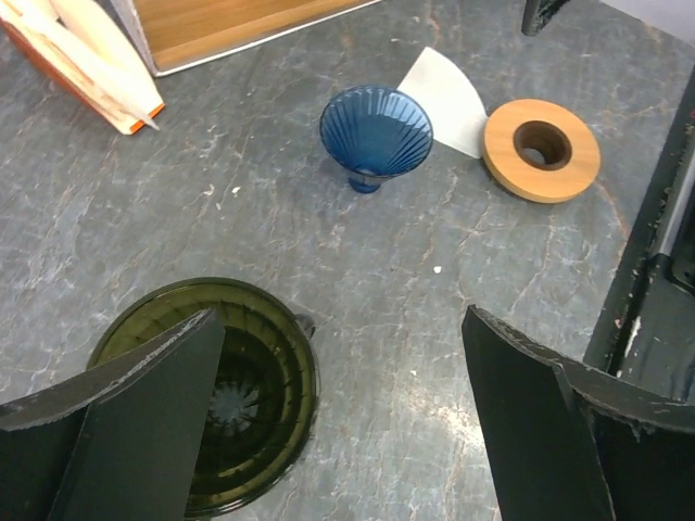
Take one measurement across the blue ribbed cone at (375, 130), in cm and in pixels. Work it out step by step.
Real size ≈ 8.7 cm
Edges: (352, 87), (399, 174)
Size in the image = √((399 - 352)² + (174 - 87)²) = 99 px
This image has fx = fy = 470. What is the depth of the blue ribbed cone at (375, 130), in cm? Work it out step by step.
Depth = focal length × real size / size in the image = 470 × 8.7 / 99 = 41.3 cm
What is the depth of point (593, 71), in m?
0.56
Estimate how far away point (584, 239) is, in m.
0.46
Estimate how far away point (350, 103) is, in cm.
41.3
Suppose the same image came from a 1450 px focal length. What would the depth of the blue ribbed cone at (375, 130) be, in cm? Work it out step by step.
Depth = focal length × real size / size in the image = 1450 × 8.7 / 99 = 127.4 cm
